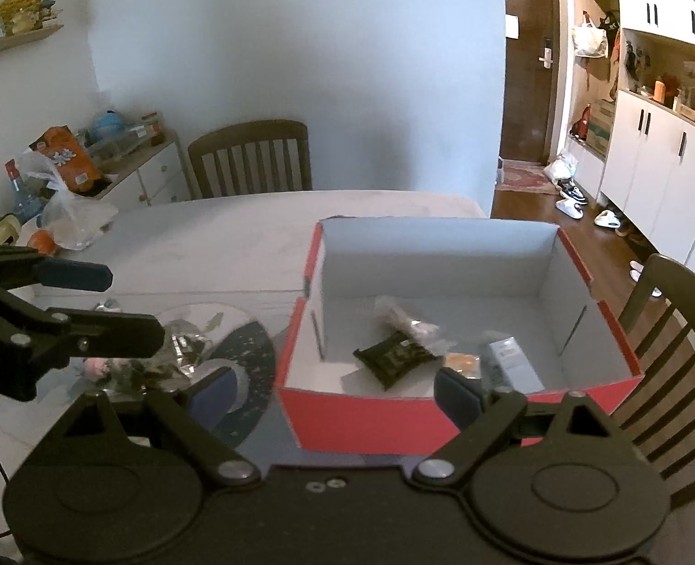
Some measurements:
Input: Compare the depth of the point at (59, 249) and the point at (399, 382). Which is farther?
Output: The point at (59, 249).
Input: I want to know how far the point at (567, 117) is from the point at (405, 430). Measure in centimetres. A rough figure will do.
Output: 282 cm.
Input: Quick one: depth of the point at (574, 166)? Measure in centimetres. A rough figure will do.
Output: 206 cm.
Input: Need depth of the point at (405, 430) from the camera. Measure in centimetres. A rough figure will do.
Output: 22 cm.
